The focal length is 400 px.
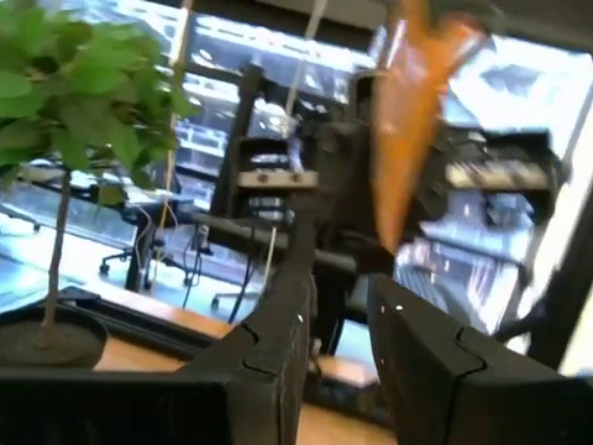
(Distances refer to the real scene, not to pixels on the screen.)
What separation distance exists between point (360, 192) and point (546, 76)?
3.541m

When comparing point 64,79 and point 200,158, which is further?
point 200,158

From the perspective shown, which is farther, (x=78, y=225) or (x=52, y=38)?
(x=78, y=225)

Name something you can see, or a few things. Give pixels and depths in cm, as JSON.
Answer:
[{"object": "blurred orange sachet", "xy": [413, 111], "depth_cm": 16.4}]

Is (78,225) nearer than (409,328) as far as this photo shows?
No

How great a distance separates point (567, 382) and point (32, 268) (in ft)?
11.068

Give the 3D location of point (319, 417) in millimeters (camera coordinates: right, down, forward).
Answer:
(33, 279, 567)

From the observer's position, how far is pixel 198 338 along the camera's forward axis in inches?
26.38

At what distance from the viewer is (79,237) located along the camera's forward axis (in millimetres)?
3524

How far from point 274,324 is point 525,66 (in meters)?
3.661

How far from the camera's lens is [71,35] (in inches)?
11.81

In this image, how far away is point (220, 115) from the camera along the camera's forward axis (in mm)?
3120

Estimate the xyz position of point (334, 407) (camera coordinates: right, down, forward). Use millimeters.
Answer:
(56, 275, 590)

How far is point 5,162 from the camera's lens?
12.23 inches

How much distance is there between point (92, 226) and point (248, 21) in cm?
217.5

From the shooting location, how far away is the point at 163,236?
2.279m

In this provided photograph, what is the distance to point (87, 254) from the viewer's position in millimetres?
3266

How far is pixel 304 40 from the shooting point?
3.094 meters
